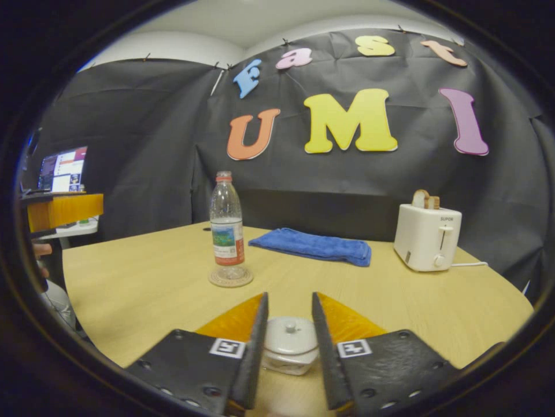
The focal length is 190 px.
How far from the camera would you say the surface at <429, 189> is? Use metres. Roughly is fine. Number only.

0.45

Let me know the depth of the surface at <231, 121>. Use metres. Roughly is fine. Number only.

0.95

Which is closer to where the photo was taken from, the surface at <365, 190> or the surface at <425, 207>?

surface at <425, 207>

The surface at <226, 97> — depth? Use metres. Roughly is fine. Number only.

0.99

